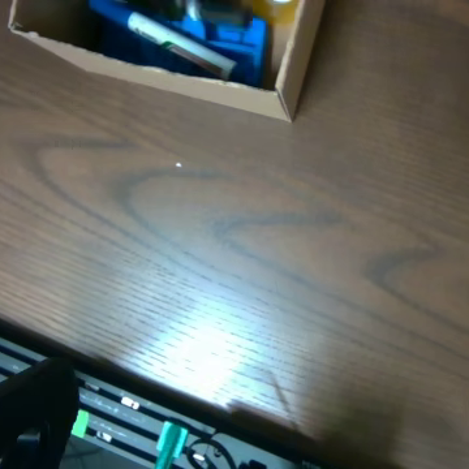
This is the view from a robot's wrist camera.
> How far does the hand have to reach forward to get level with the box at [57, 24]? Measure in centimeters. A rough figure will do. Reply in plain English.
Around 28cm to go.
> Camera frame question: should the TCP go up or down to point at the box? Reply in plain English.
Up, in its own frame.
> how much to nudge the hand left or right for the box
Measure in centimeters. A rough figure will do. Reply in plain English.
16cm to the left, more or less.
